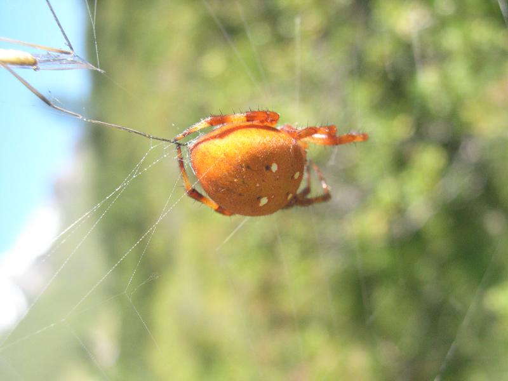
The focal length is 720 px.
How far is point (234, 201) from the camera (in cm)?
9.2
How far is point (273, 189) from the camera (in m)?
0.093
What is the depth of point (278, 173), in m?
0.093
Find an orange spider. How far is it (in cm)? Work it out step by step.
Position in the image: (254, 162)
Opposite edges: (180, 166), (367, 138)
Size in the image = √((367 − 180)² + (166 − 138)²) = 189 px
Physical size ≈ 2.4 cm
Distance from the camera = focal length × physical size ÷ size in the image = 720 × 2.4 ÷ 189 = 9.1 cm
